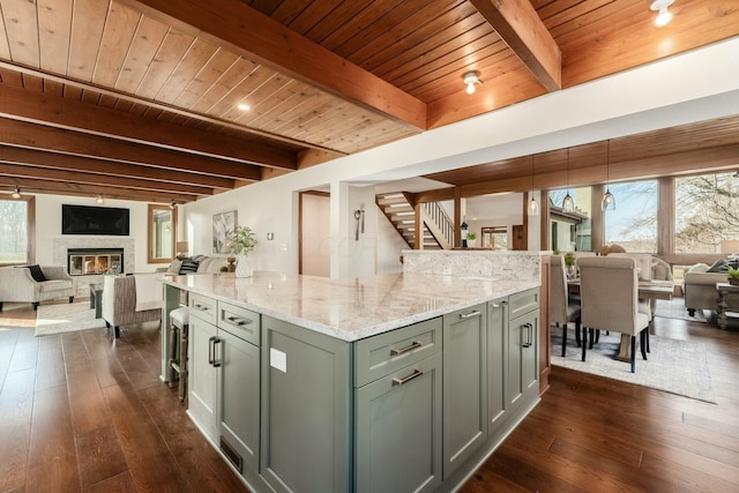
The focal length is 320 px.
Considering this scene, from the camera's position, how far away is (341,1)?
181 centimetres

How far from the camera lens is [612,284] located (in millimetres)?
3115

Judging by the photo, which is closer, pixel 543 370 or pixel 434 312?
pixel 434 312

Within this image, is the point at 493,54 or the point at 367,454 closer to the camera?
the point at 367,454

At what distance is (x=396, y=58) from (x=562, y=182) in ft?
16.2

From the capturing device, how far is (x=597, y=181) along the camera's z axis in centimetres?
559

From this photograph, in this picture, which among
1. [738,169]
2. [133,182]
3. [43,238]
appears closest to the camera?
[738,169]

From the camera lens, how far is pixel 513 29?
168 centimetres

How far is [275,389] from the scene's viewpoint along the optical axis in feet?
4.70

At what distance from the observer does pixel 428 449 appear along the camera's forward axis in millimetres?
1431

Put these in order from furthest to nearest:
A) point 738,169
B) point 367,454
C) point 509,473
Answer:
point 738,169, point 509,473, point 367,454

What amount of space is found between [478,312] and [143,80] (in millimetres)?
2838

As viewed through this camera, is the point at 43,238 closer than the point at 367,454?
No

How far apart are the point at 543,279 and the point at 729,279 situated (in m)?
3.98

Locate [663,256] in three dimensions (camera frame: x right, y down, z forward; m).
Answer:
(5.83, 0.21, 6.36)

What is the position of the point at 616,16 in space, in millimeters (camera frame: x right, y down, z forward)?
(1524, -1421, 1983)

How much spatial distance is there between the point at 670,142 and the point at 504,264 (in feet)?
12.4

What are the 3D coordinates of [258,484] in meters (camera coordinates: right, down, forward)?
(-0.54, 1.16, 1.56)

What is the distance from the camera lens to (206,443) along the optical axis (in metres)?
2.00

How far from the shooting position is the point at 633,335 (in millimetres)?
3025

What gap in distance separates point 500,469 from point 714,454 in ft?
4.22

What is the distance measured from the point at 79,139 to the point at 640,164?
811cm

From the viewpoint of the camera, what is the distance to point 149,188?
21.8 feet
